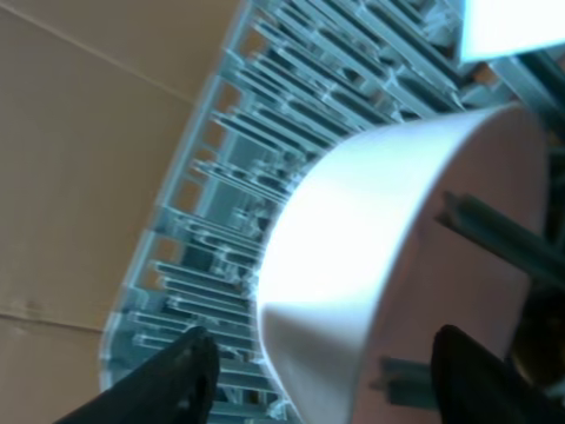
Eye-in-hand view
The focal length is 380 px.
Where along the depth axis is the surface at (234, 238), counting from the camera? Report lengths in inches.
17.1

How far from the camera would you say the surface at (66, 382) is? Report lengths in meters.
0.599

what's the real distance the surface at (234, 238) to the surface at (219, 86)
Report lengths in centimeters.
17.0

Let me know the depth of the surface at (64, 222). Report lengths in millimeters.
562

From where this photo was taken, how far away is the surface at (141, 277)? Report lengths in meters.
0.422

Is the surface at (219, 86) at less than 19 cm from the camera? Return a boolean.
False

